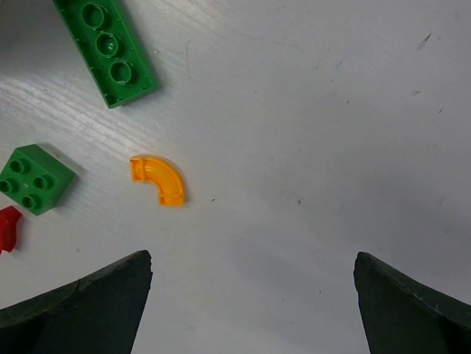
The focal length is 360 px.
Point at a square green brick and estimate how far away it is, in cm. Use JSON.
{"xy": [32, 179], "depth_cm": 21.6}
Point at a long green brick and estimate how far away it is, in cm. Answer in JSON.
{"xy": [108, 50], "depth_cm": 20.5}
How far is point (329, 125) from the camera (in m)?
0.226
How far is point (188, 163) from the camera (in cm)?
23.4
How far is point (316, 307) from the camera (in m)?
0.269
